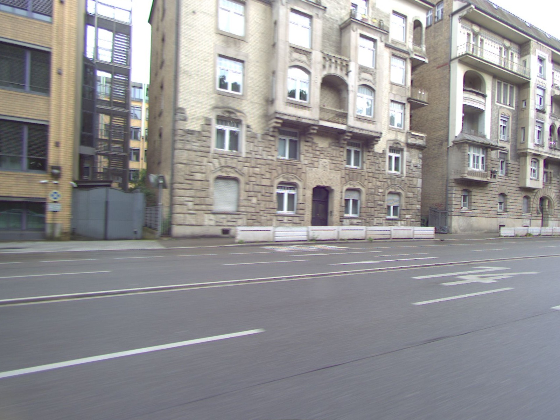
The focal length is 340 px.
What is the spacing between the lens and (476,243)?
18.0 meters

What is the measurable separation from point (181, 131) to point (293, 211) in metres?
8.31

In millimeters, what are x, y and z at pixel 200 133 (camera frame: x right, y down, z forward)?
(-4396, -4035, 19250)

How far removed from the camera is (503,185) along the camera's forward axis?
108 feet

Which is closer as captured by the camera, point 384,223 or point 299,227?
point 299,227

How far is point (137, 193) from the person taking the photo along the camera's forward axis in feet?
80.5

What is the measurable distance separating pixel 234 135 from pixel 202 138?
2.11m

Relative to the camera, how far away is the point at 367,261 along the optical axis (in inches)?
411

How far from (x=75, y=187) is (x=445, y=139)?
2908 cm

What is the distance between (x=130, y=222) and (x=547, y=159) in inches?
1657

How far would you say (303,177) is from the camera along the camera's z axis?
2232 cm

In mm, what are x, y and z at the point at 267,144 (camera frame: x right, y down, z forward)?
(-742, -3849, 21191)

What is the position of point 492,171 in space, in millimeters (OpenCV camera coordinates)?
(19332, -3362, 30655)

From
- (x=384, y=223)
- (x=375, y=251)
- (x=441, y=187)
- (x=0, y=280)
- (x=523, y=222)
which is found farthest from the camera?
(x=523, y=222)

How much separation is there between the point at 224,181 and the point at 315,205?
6.83m

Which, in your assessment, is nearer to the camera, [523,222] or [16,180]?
[16,180]

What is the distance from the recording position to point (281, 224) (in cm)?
1867

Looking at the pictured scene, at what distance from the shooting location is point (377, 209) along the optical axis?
25406mm

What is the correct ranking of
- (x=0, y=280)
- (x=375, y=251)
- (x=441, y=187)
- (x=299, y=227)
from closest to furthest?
(x=0, y=280) → (x=375, y=251) → (x=299, y=227) → (x=441, y=187)

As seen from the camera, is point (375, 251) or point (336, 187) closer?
point (375, 251)

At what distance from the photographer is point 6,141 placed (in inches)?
769

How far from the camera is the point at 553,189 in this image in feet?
122

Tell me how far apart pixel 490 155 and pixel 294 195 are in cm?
2154
